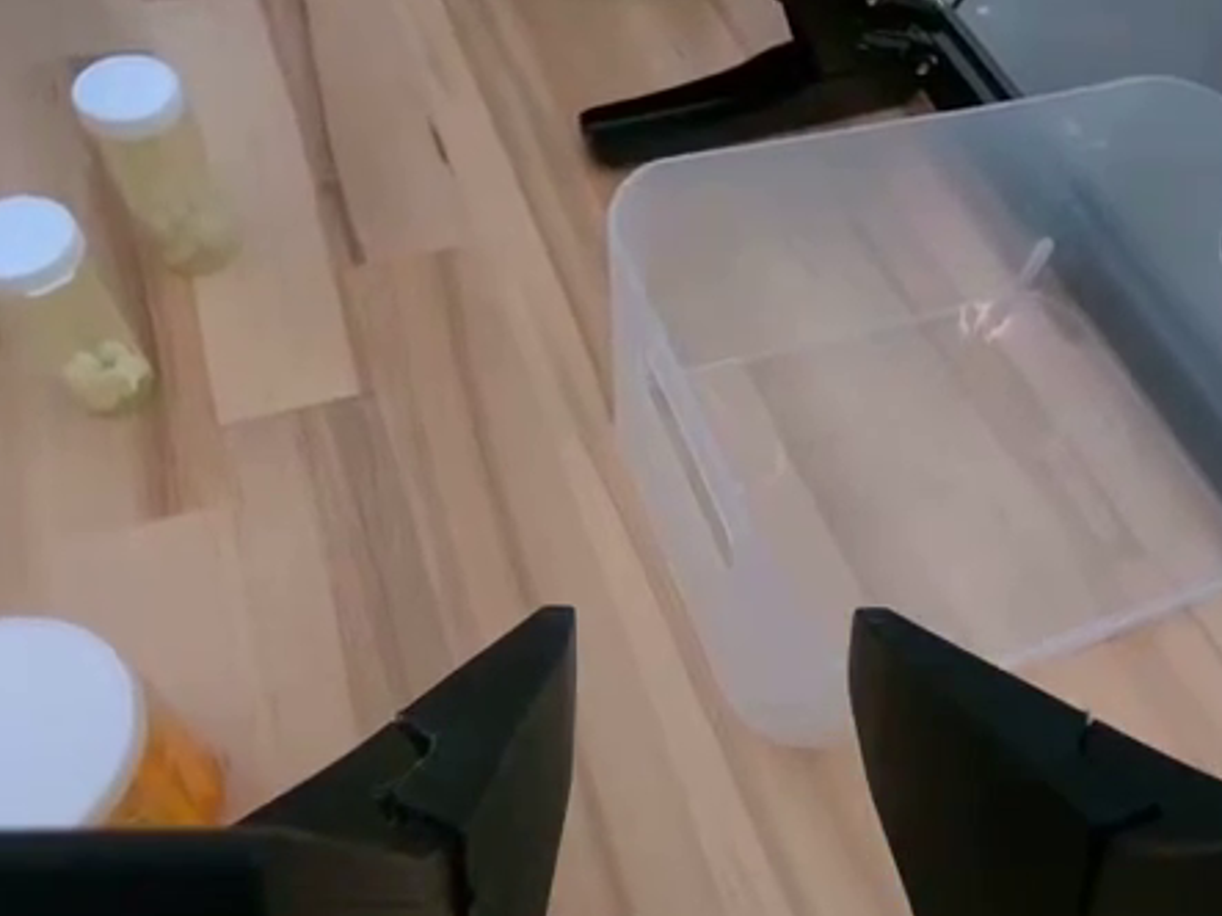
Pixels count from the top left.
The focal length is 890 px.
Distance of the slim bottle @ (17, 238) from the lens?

Approximately 21.0 centimetres

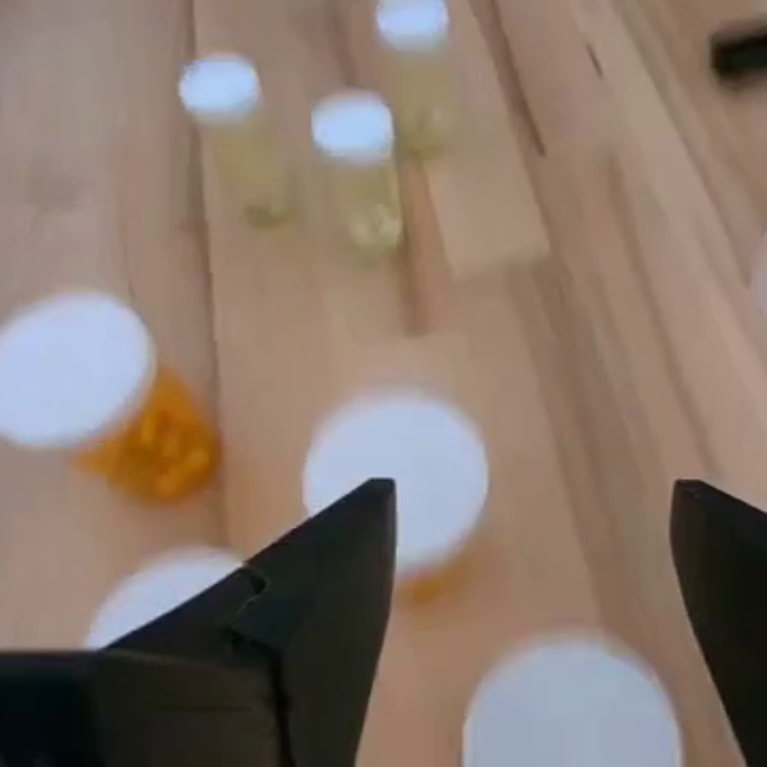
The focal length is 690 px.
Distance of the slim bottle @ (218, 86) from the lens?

Approximately 23.2 centimetres

